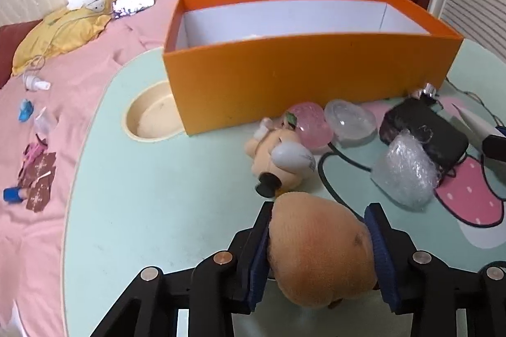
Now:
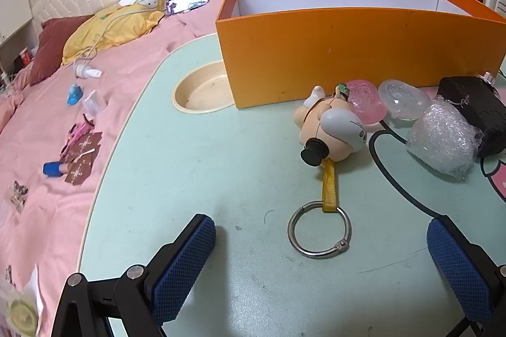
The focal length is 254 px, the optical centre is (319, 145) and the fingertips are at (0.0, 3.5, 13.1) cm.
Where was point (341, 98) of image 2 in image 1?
[289, 129]
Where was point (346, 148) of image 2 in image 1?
[296, 178]
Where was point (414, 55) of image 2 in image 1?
[357, 74]
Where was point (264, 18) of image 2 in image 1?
[211, 50]
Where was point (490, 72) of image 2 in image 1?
[435, 82]
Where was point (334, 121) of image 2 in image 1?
[285, 156]
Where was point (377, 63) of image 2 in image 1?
[322, 82]
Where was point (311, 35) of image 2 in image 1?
[257, 63]
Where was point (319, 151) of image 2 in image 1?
[272, 184]
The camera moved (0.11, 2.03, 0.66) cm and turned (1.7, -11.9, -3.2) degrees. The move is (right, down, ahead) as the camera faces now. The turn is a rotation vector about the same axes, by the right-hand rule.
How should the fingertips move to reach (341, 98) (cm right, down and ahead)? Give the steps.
Match in image 1: (289, 129)
Lens distortion: small
With the camera's turn undone = (289, 129) rotated by (-1.7, 11.9, 3.2) degrees = (343, 136)
Disparity in y = 136 - 98 = 38 px
Pixels from centre = 136 - 145 = -9 px
Depth = (focal length · move down - pixels from centre · move ahead) / disparity = (254 · 2.03 - (-9) · 0.66) / 38 = (515.62 - (-5.94)) / 38 = 521.56 / 38 = 13.7 cm
Right of the camera = (x - centre x) · depth / focal length = (341 - 319) · 13.7 / 254 = 1.2 cm
Down from the camera = (y - centre y) · depth / focal length = (98 - 145) · 13.7 / 254 = -2.5 cm
Offset = (right, down, depth) - fingertips = (1.2, -2.5, 13.7) - (0.0, 3.5, 13.1) = (1.2, -6.0, 0.6) cm
Between the fingers? no
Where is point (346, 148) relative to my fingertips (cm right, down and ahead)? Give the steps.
Match in image 1: (296, 178)
Lens distortion: small
With the camera's turn undone = (296, 178) rotated by (-1.7, 11.9, 3.2) degrees = (347, 186)
Disparity in y = 186 - 148 = 38 px
Pixels from centre = 186 - 145 = 41 px
Depth = (focal length · move down - pixels from centre · move ahead) / disparity = (254 · 2.03 - 41 · 0.66) / 38 = (515.62 - 27.06) / 38 = 488.56 / 38 = 12.9 cm
Right of the camera = (x - centre x) · depth / focal length = (346 - 319) · 12.9 / 254 = 1.4 cm
Down from the camera = (y - centre y) · depth / focal length = (148 - 145) · 12.9 / 254 = 0.2 cm
Offset = (right, down, depth) - fingertips = (1.4, 0.2, 12.9) - (0.0, 3.5, 13.1) = (1.4, -3.3, -0.2) cm
Between the fingers? no
